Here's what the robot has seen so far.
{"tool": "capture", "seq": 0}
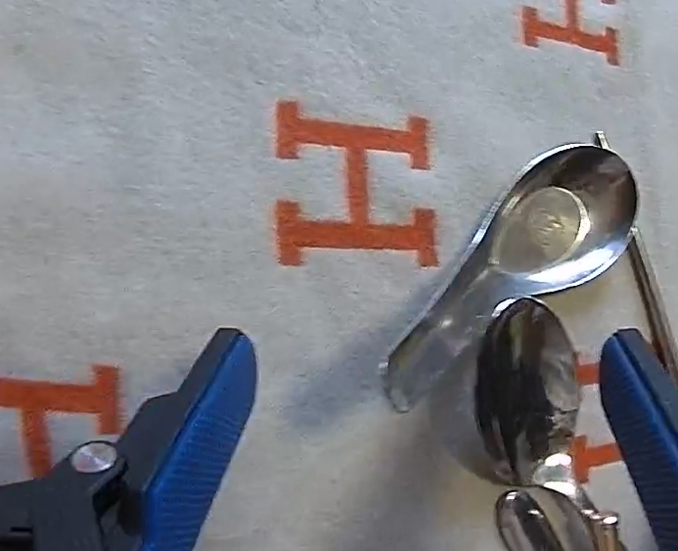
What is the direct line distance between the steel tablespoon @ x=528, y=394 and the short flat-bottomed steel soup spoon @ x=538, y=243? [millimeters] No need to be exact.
50 mm.
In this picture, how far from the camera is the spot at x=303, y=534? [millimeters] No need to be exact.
148 mm.
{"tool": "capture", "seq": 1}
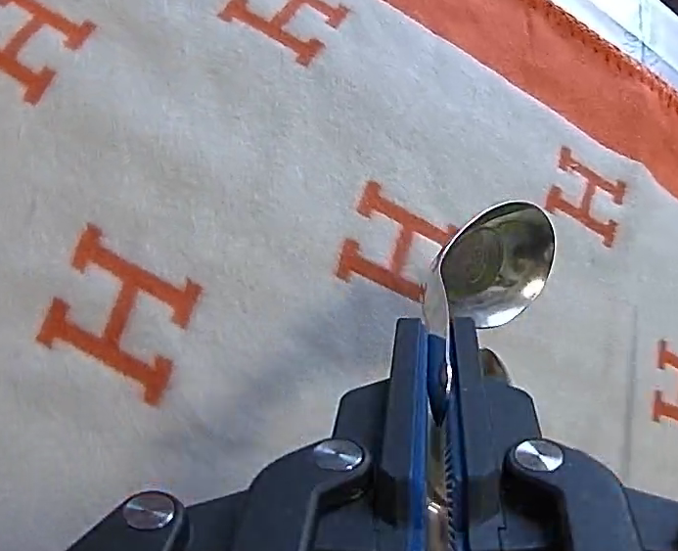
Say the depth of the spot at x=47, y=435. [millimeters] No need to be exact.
170 mm.
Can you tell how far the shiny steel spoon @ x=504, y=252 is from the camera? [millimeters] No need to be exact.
181 mm.
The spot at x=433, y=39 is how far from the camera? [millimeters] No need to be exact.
279 mm.
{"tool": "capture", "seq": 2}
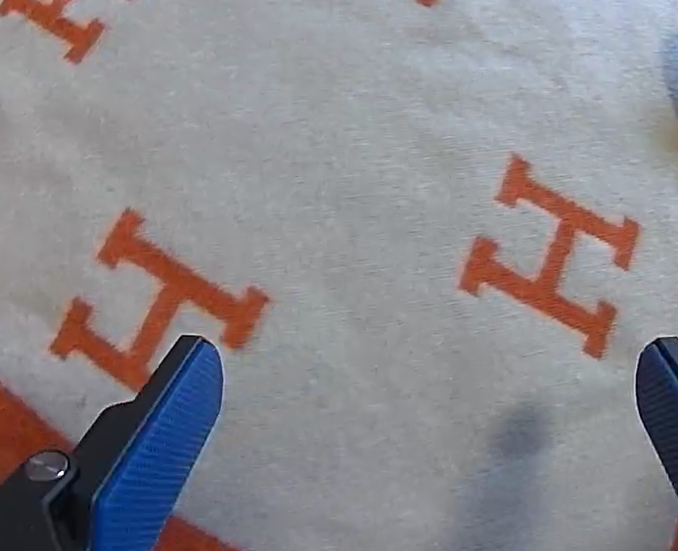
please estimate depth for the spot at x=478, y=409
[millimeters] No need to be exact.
147 mm.
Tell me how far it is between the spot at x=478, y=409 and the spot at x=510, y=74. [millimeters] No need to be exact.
101 mm.
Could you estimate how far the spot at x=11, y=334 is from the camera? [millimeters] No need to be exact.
143 mm.
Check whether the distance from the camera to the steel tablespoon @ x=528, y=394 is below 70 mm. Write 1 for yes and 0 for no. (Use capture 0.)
0
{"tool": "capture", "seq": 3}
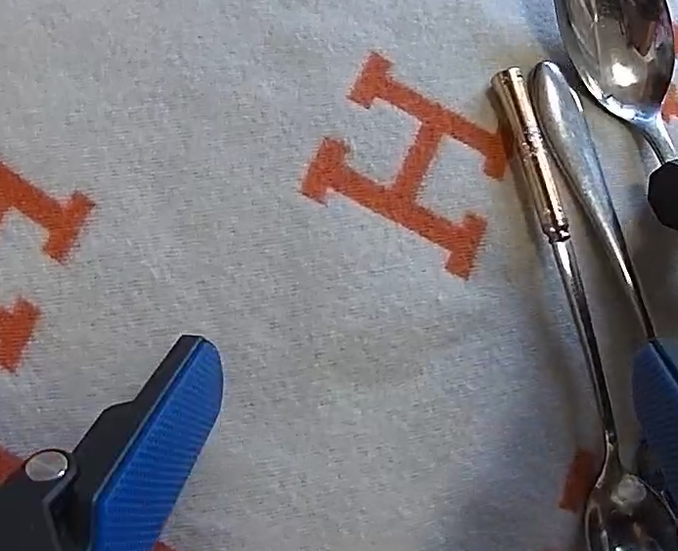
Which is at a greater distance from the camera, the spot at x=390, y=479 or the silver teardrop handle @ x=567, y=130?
The silver teardrop handle @ x=567, y=130.
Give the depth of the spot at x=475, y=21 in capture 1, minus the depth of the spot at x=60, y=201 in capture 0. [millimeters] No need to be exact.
156 mm.
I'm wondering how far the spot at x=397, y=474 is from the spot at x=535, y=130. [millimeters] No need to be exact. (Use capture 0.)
116 mm.
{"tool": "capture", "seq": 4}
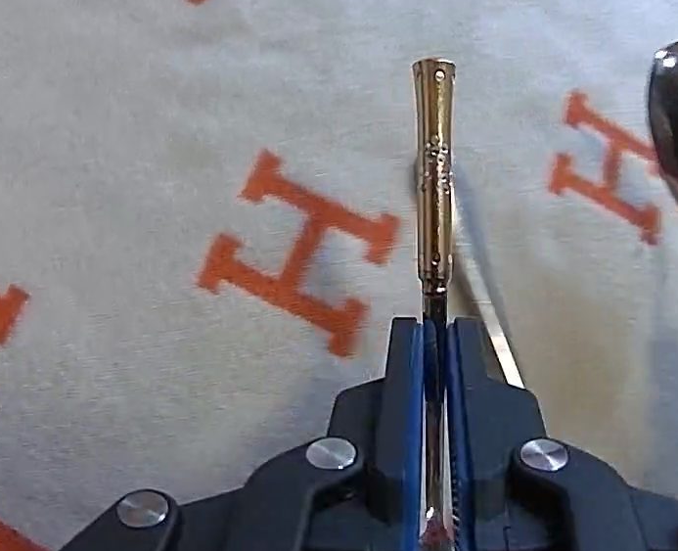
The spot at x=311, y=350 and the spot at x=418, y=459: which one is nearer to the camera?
The spot at x=418, y=459.
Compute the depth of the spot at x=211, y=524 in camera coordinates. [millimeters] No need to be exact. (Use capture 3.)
121 mm.
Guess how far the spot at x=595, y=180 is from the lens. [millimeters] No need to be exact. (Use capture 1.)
294 mm.
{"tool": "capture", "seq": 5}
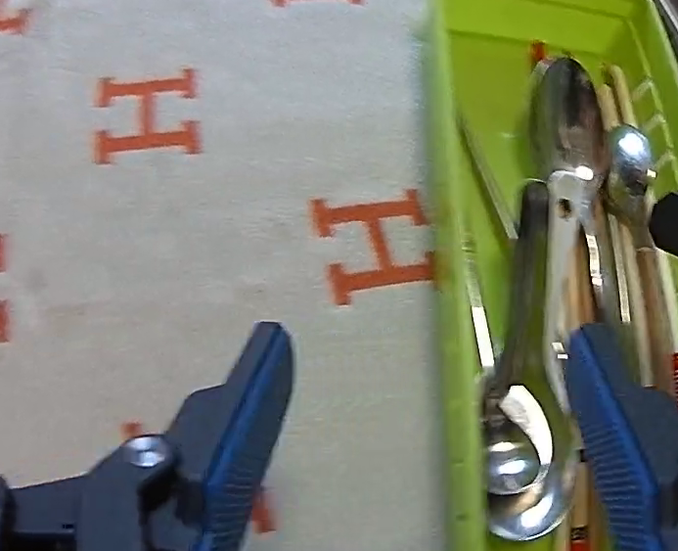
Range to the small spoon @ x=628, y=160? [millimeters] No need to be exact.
243 mm.
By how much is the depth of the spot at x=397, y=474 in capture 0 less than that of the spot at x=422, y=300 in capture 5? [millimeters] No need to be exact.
75 mm.
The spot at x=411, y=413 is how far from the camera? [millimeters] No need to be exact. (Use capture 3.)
134 mm.
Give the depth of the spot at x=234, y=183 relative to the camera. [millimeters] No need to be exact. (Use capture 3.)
137 mm.
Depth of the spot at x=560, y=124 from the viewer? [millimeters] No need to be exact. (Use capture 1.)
297 mm.
